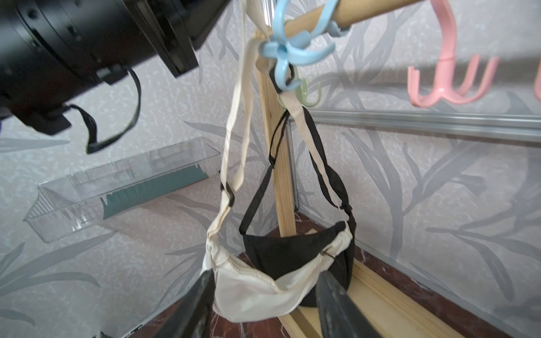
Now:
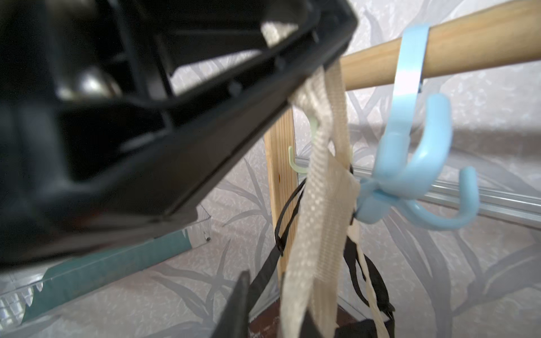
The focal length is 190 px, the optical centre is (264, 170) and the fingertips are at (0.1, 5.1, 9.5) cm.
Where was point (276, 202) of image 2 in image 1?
[269, 132]
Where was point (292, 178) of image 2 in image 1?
[279, 111]
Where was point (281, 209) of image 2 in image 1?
[272, 134]
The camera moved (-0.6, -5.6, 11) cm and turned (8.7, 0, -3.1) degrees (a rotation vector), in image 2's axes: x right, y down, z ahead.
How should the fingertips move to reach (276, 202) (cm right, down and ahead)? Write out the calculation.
Same point in image 1: (269, 132)
Lens distortion: small, but non-square pixels can throw off triangulation
Estimated depth: about 30.2 cm
Right of the camera: about 2.0 cm
Down from the camera: about 4.8 cm
From the fingertips = (right, down, depth) - fingertips = (2.0, 4.8, 30.2) - (0.1, 5.1, 9.5) = (1.9, -0.3, 20.7) cm
Is that point where the fingertips would close? no
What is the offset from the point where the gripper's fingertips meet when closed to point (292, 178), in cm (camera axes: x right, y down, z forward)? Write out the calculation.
Same point in image 1: (279, 111)
Lens distortion: small, but non-square pixels can throw off triangulation
Estimated depth: about 30.9 cm
Right of the camera = (x - centre x) * depth / focal length = (292 - 264) * 30.9 / 190 = 4.6 cm
Down from the camera = (y - centre y) * depth / focal length = (178 - 170) * 30.9 / 190 = 1.3 cm
From the fingertips = (right, down, depth) - fingertips = (4.6, 1.3, 30.9) - (0.1, 5.1, 9.5) = (4.5, -3.8, 21.4) cm
Is that point where the fingertips would close? no
